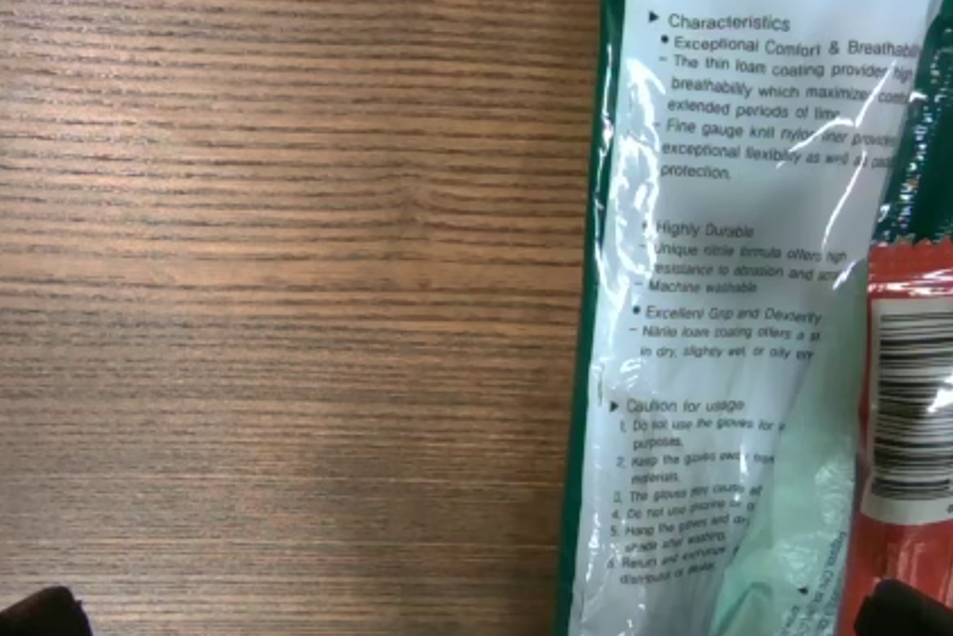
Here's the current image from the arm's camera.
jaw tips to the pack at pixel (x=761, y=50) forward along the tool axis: 6 centimetres.
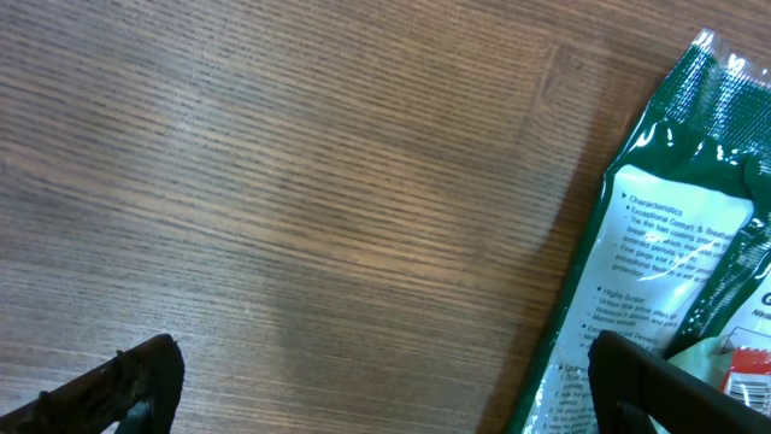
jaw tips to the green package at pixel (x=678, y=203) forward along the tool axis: 6 centimetres.
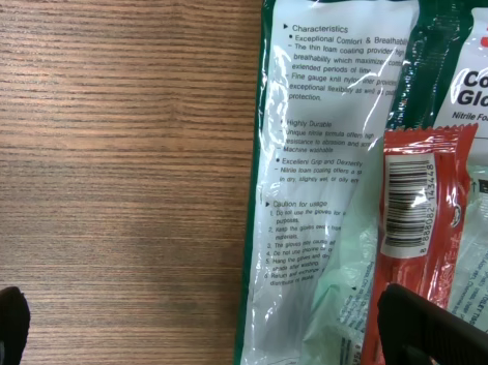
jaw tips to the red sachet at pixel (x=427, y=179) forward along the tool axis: 2 centimetres.
